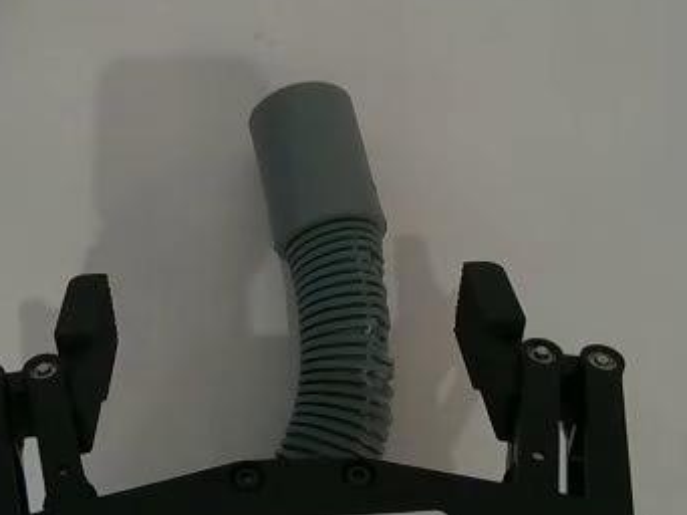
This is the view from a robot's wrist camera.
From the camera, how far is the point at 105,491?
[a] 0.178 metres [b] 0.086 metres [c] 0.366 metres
[a]
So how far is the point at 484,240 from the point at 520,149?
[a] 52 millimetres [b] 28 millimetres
[b]
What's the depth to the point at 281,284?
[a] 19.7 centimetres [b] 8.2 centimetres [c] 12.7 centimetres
[a]
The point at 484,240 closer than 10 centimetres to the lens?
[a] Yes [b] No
[b]
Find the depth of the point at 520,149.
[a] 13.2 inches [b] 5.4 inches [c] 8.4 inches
[c]
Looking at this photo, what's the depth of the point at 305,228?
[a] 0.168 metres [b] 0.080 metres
[a]
